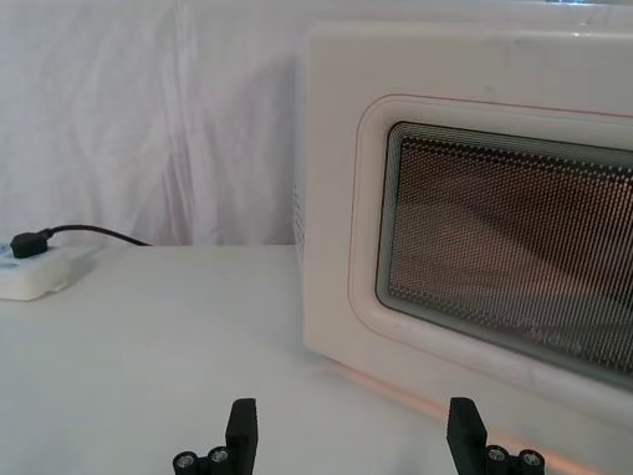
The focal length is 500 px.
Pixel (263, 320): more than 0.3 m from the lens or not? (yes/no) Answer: yes
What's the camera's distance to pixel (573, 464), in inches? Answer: 11.6 in
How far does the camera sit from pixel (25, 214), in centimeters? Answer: 64.7 cm
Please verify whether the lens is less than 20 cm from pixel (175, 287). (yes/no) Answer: no
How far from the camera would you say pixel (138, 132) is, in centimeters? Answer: 62.5 cm
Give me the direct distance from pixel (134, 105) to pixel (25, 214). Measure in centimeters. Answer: 20.8 cm
